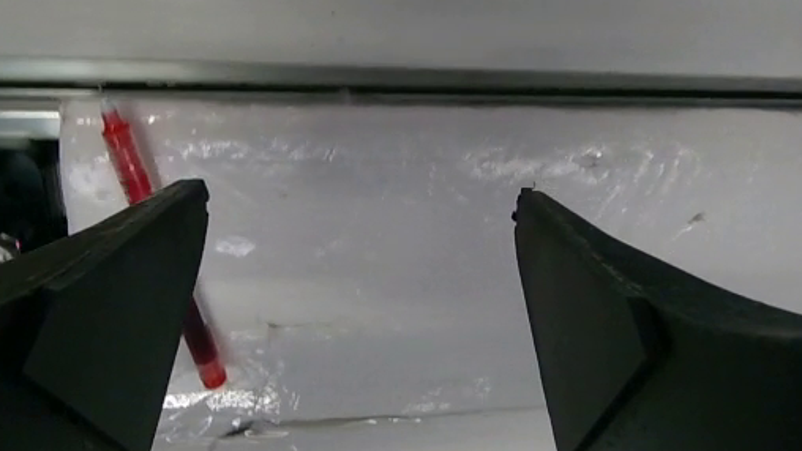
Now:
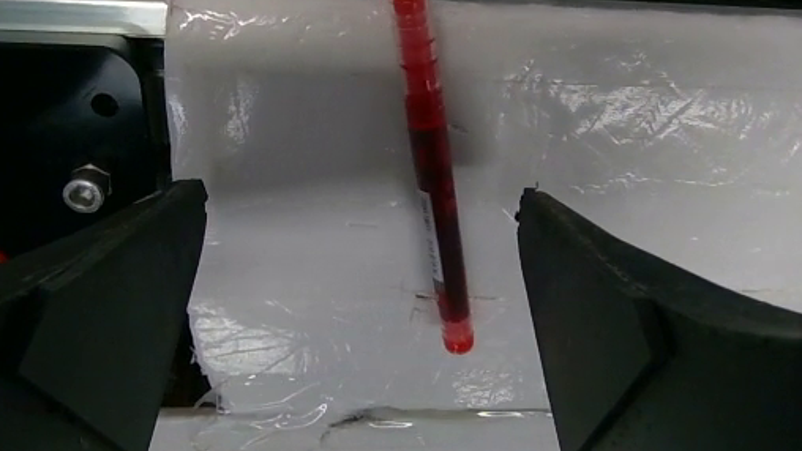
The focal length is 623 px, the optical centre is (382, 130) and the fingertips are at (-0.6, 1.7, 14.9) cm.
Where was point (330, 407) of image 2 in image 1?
[215, 421]
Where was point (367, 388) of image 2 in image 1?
[245, 403]
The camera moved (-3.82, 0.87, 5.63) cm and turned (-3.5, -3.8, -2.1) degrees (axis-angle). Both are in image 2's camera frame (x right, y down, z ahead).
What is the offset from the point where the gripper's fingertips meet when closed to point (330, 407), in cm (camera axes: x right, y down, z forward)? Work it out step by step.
Same point in image 1: (215, 421)
Lens distortion: small
With the camera's turn undone = (215, 421) rotated by (3.5, 3.8, 2.1) degrees = (253, 367)
Disparity in x = 253 - 330 = -77 px
Pixels from centre = 253 - 382 = -129 px
Depth = (focal length × move right - pixels from centre × move ahead) / disparity = (623 × (-3.82) - (-129) × 5.63) / (-77) = (-2379.86 - (-726.27)) / (-77) = -1653.59 / (-77) = 21.5 cm
Right of the camera = (x - centre x) × depth / focal length = (330 - 382) × 21.5 / 623 = -1.8 cm
Down from the camera = (y - centre y) × depth / focal length = (407 - 130) × 21.5 / 623 = 9.6 cm
Offset = (right, down, depth) - fingertips = (-1.8, 9.6, 21.5) - (-0.6, 1.7, 14.9) = (-1.2, 7.9, 6.6) cm
If I closed now, would that point be between the fingertips? no
